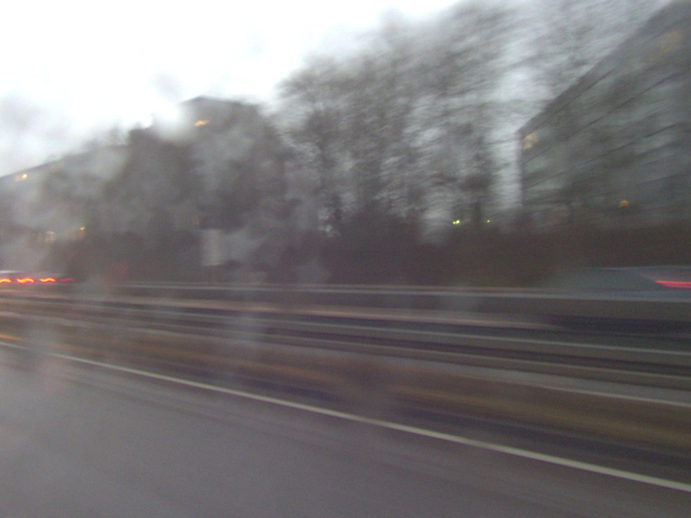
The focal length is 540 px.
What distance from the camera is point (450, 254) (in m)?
30.1

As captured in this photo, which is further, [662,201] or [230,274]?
[230,274]

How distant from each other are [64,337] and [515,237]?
20.8m

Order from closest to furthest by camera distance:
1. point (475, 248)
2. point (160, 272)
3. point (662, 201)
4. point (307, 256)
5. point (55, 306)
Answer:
point (55, 306), point (662, 201), point (475, 248), point (307, 256), point (160, 272)

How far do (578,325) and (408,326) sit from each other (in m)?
2.05

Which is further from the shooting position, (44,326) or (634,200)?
(634,200)

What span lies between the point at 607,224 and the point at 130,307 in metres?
19.2

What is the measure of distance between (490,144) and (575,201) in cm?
450

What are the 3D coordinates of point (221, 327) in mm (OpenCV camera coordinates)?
(-1879, 1005, 7929)

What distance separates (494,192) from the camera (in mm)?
29392

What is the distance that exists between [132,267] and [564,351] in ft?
132

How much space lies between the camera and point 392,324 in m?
7.26

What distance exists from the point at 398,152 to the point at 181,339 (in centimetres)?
2070

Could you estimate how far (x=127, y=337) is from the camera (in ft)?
35.7

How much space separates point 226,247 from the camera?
29333 mm

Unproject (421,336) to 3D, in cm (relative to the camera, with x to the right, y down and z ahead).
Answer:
(83, 85, 620)

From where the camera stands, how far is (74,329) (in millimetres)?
12545

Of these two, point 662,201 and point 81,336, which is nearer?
point 81,336

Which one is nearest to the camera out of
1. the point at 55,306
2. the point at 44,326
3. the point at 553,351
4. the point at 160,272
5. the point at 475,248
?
the point at 553,351

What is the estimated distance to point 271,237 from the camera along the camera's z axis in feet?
116

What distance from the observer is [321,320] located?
7795mm

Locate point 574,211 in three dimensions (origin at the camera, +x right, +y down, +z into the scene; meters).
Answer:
(10.20, -2.08, 25.87)

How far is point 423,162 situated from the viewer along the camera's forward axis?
2567 cm
